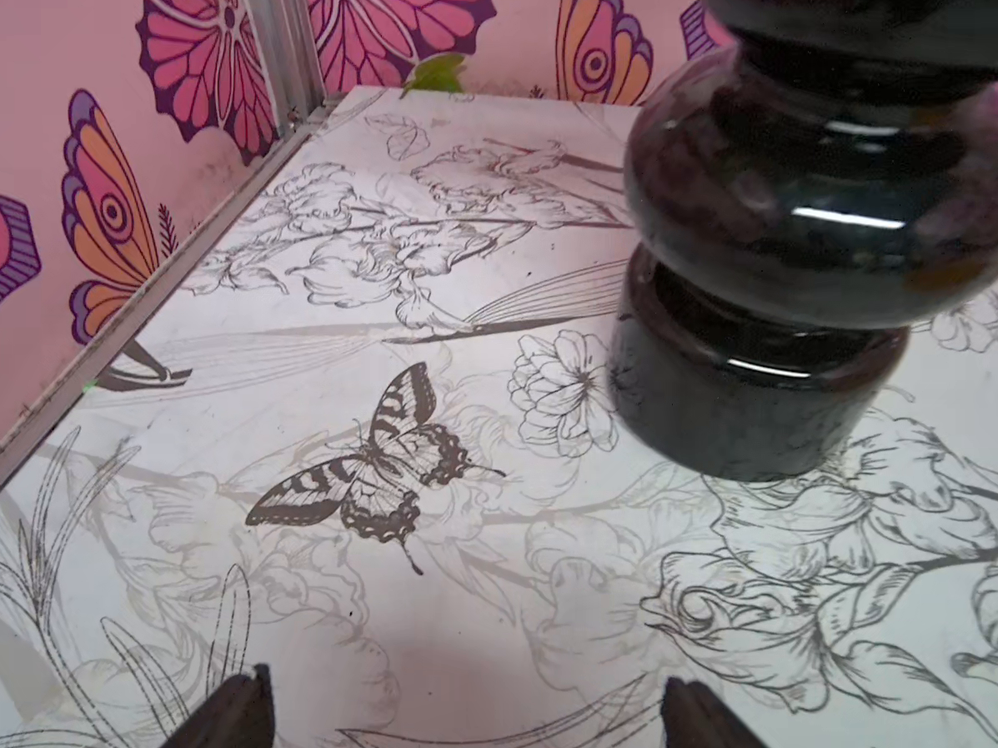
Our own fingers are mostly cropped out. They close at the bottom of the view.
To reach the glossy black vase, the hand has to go right.
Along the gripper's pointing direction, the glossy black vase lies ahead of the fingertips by 7.5 centimeters.
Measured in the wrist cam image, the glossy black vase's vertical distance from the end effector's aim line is 7.3 centimeters up.
